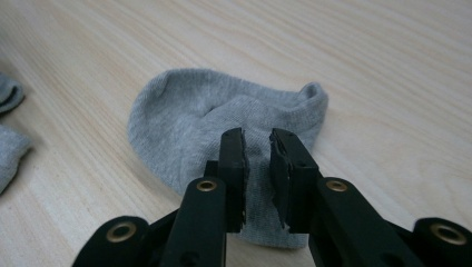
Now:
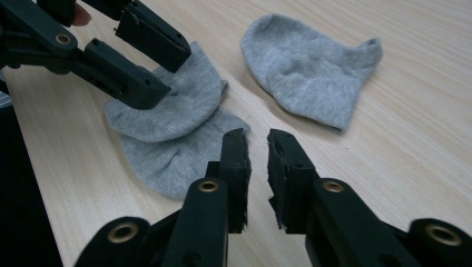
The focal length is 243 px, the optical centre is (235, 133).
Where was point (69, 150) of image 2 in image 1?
out of view
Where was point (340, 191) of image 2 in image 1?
on the gripper
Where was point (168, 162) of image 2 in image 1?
out of view
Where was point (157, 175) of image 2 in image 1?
out of view
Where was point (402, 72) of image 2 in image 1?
[234, 50]
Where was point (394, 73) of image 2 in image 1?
[225, 52]
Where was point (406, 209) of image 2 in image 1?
hidden
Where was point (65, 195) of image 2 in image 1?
out of view
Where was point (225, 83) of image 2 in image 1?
[17, 86]
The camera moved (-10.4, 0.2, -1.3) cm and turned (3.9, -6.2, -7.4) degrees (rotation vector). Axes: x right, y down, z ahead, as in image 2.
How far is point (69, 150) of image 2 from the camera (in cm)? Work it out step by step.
In image 1: out of view, so can't triangulate
Estimated depth ≈ 15.6 cm
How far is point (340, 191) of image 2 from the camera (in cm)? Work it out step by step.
In image 1: it moves with the camera, so can't triangulate
Estimated depth ≈ 6.6 cm
